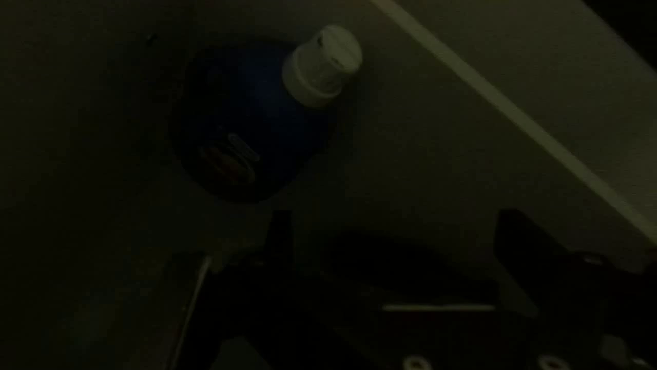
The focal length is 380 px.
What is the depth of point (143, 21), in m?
0.160
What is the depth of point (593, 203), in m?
0.151
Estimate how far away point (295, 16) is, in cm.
15.7
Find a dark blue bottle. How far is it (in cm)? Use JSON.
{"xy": [246, 118], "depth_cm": 16.4}
